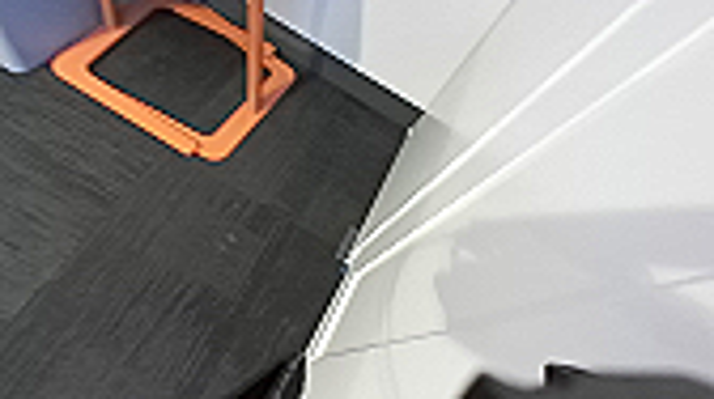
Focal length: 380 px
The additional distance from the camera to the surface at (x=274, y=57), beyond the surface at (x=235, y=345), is 0.315 m.
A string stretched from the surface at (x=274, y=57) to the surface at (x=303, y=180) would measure 0.409 m.
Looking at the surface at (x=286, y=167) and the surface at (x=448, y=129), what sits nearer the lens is the surface at (x=448, y=129).
